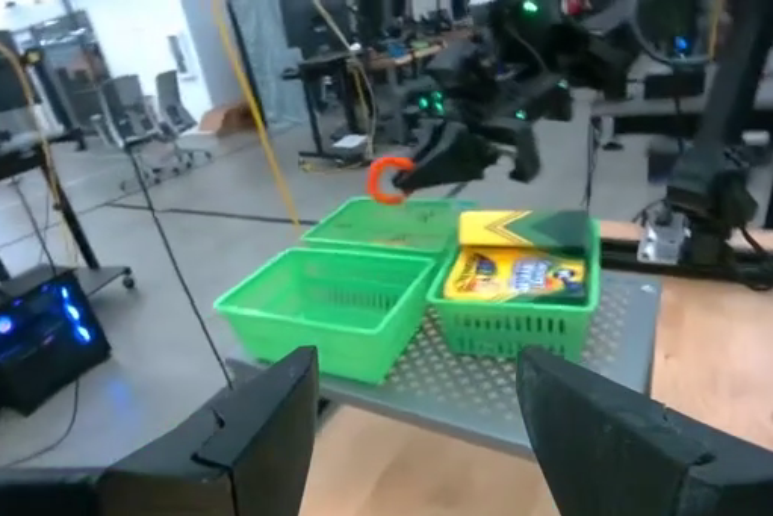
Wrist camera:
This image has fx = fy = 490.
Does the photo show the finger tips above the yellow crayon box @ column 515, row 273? no
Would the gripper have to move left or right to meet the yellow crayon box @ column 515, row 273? right
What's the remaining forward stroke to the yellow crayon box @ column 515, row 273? 10.1 inches
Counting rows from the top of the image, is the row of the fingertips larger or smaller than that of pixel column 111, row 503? smaller
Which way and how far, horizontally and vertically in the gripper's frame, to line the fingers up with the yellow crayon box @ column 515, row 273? right: 3.8 inches and down: 2.7 inches
